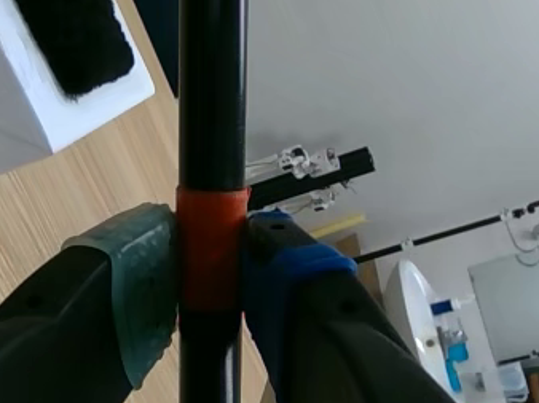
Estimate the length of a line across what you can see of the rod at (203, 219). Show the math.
Physical span: about 1.2 cm
Edges: (176, 219), (243, 219)
Apparent span = 243 - 176 = 67 px
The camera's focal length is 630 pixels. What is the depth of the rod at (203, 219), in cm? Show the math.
Distance = focal length * physical span / apparent span = 630 * 1.2 / 67 = 11.3 cm
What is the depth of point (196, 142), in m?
0.11
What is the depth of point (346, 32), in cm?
174.5
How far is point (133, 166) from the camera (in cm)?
55.3
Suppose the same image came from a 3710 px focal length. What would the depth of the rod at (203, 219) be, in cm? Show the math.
Distance = focal length * physical span / apparent span = 3710 * 1.2 / 67 = 66.4 cm
